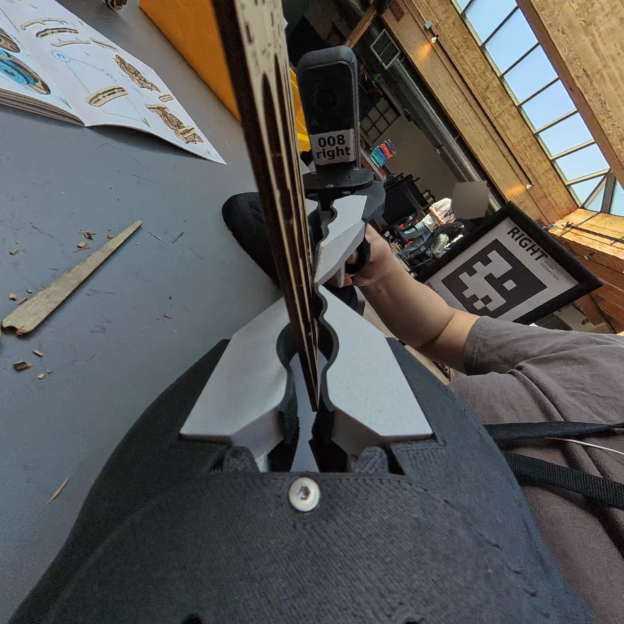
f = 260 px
The scene depth at point <300, 175> is 115 millimetres.
The distance between the lens and point <24, 409> is 90 millimetres.
Between point <355, 488> and point <7, 102>, the lens is nearest to point <355, 488>.
From the look of it, point <97, 221> is 148 millimetres from the camera.
Point <99, 60> appears at a camera distance of 219 millimetres.
Point <552, 343> appears at a camera distance of 314 millimetres.
